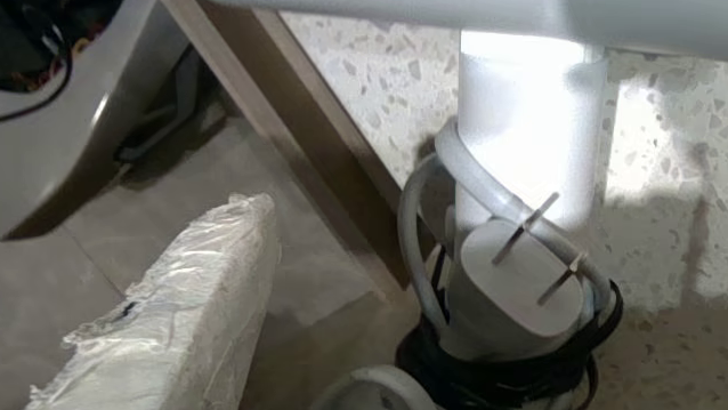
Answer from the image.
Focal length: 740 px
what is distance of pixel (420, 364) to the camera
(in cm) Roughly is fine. Approx. 19 cm
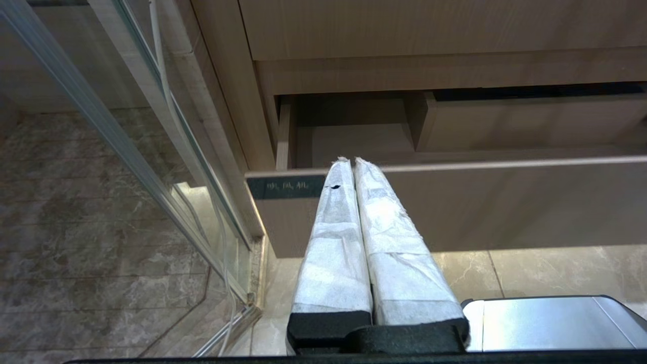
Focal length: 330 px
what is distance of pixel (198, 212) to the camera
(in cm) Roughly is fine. Approx. 50 cm
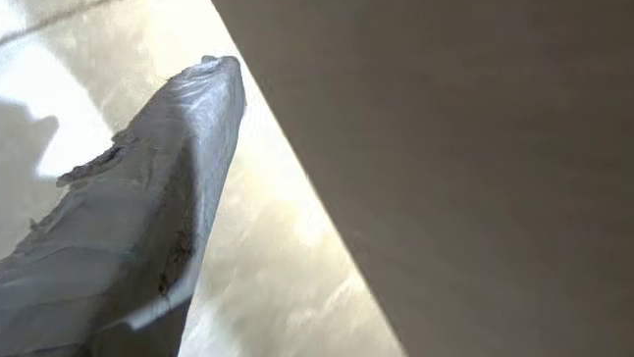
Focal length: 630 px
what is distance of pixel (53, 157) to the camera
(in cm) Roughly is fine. Approx. 50 cm
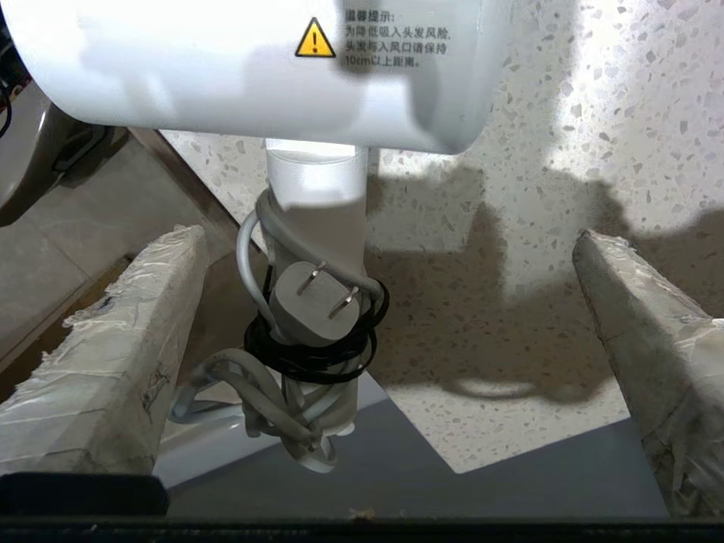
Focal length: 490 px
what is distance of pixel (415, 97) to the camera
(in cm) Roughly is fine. Approx. 12 cm
